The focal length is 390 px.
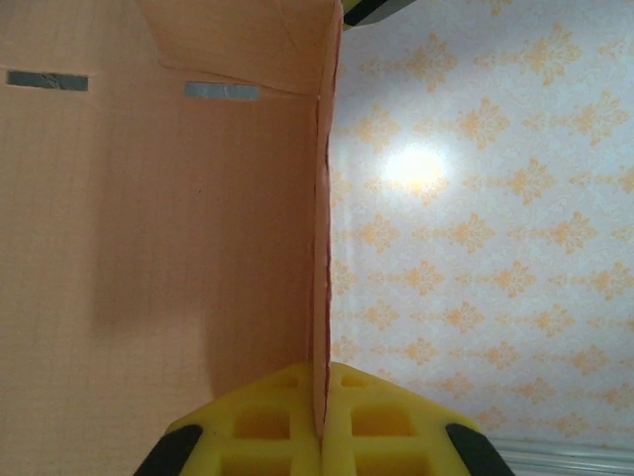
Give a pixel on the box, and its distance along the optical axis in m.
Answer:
[149,258], 0.115 m

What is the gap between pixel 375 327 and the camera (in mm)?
614

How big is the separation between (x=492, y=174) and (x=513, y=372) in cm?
33.7

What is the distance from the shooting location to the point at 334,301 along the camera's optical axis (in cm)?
60.2

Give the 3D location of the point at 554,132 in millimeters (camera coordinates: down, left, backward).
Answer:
(-117, -267, -440)

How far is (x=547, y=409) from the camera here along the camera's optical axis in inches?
24.97

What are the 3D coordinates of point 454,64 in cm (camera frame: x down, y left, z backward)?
(-18.8, -14.7, -42.6)

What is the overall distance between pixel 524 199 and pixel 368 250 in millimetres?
211

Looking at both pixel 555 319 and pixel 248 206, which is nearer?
pixel 248 206

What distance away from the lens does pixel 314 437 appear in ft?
0.199

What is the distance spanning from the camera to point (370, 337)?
62.4cm

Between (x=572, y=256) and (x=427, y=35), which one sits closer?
(x=427, y=35)

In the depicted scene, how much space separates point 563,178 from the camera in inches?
18.16

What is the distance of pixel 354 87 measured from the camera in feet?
1.485

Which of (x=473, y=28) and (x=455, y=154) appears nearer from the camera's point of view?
(x=473, y=28)

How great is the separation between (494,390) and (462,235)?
0.297 m

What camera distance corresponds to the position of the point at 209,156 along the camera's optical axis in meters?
0.118

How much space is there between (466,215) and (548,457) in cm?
47.0
